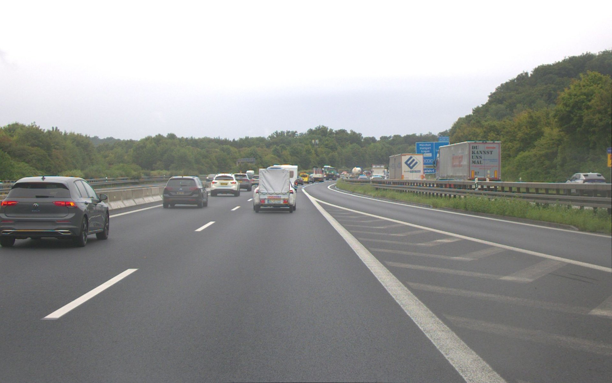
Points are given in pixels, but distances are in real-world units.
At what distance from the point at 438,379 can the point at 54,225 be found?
14.2 m

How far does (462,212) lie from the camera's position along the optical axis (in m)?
46.0

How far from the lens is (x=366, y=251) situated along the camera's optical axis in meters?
21.6

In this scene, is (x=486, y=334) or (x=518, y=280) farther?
(x=518, y=280)

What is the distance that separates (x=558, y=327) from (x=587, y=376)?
2.51m

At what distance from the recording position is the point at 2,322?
11.2 metres

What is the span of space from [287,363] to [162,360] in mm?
1038

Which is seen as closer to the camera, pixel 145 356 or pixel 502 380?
pixel 502 380

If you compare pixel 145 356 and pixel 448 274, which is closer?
pixel 145 356

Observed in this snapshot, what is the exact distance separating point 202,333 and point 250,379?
239cm

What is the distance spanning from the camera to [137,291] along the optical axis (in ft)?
45.9

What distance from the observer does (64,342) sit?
986 cm

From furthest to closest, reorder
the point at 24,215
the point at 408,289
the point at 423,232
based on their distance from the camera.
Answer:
the point at 423,232
the point at 24,215
the point at 408,289

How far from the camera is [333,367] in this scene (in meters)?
8.79

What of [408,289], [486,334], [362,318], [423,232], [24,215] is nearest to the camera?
[486,334]

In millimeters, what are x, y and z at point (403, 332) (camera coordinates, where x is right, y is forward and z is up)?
(966, 10605, -1396)

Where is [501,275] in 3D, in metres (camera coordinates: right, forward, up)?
(3.02, 16.64, -1.33)

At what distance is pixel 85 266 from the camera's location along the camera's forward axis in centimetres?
1790

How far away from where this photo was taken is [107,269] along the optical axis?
17547mm

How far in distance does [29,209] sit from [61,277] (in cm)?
573

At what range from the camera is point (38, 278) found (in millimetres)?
15892

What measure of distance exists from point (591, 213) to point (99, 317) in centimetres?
2415

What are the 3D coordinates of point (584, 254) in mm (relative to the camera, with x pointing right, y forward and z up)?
(5454, 21247, -1292)
